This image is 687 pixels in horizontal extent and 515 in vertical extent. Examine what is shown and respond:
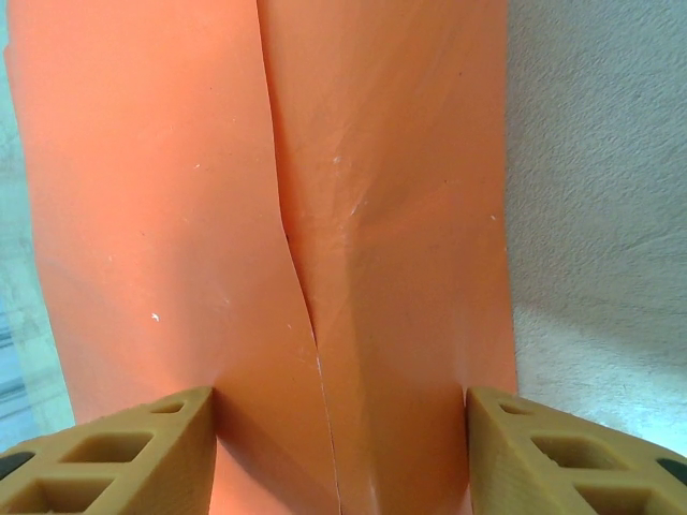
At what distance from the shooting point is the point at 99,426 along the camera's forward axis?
0.07 m

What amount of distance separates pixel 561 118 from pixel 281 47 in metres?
0.07

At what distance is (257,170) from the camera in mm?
78

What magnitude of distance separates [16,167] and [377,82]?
0.43m

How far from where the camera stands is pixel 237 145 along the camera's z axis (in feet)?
0.26

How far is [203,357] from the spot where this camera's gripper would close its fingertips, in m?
0.03

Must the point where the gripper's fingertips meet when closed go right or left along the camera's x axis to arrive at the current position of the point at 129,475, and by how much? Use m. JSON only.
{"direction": "left", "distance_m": 0.031}

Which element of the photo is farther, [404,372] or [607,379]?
[607,379]

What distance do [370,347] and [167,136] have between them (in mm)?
64

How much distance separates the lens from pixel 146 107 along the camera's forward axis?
97 millimetres

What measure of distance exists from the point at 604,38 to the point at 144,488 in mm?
122

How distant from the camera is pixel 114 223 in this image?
113 millimetres

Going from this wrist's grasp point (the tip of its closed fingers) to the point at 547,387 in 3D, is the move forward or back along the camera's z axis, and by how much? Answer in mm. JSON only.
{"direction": "forward", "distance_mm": 21}

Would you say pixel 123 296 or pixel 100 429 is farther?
pixel 123 296

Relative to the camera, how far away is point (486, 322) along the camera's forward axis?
106 mm

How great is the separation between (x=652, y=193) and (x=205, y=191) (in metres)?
0.10

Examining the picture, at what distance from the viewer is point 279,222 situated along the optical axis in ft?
0.25

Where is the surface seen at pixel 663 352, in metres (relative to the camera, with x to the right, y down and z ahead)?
(0.074, 0.022, 0.097)

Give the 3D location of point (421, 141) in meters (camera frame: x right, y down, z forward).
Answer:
(0.015, -0.021, 0.077)

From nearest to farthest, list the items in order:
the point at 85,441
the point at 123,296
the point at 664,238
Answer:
the point at 85,441
the point at 664,238
the point at 123,296

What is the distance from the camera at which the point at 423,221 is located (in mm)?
80

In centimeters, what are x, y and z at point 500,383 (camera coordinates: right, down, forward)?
(4.2, 3.4, 11.1)

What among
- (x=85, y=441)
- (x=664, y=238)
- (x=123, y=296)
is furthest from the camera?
(x=123, y=296)

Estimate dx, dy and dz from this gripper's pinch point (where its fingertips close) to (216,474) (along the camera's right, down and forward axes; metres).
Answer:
(-0.031, 0.020, 0.008)

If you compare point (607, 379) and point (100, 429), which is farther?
point (607, 379)

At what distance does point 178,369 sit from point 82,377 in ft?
0.22

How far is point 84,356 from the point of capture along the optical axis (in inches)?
5.54
